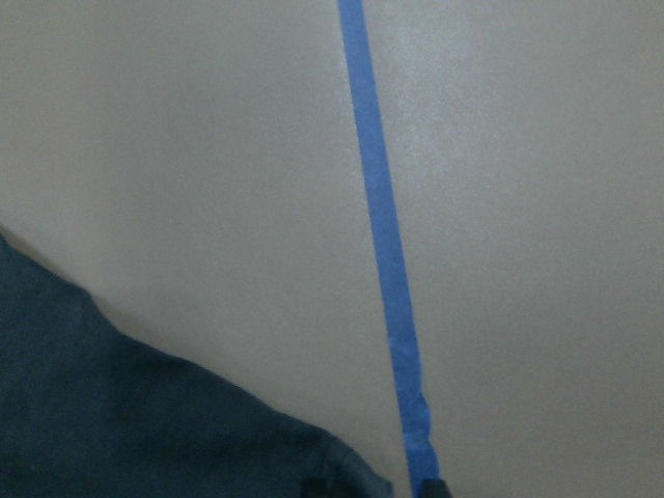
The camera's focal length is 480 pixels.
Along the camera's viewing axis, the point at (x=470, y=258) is 0.174 meters out.
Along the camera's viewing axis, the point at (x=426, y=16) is 0.200 meters out.
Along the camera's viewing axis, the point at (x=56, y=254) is 0.194 meters out.
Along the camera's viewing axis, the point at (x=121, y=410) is 0.170 meters out.
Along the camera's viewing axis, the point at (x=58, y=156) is 0.205 meters out.
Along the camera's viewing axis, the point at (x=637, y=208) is 0.171 meters out.
